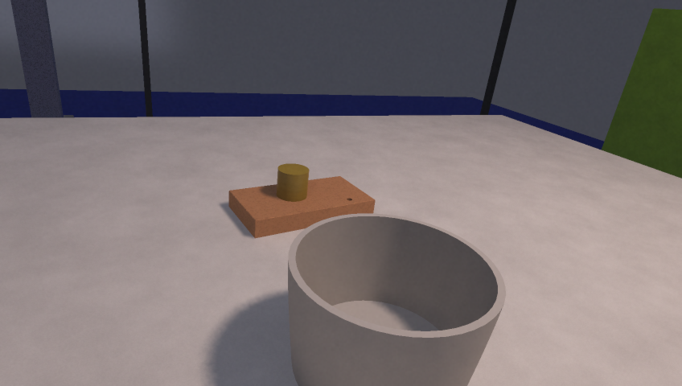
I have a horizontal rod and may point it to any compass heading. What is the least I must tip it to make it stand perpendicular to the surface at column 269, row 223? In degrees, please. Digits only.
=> 1
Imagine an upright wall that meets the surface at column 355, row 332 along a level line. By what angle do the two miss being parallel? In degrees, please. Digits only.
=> 3
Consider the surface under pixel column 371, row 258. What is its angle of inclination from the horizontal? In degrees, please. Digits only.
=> 85
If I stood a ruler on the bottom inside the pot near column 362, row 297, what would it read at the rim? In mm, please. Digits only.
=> 67
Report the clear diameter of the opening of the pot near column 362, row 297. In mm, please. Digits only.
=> 113
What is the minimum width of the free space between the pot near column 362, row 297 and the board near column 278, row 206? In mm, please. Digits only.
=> 113
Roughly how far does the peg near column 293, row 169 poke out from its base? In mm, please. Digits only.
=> 29
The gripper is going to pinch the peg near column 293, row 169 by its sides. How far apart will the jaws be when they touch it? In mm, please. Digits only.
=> 32
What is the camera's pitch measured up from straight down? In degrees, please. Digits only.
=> 67
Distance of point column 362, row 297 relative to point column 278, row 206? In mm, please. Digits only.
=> 142
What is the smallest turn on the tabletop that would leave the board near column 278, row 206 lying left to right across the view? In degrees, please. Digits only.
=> 32
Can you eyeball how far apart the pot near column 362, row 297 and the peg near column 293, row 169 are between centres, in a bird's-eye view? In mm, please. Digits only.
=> 213
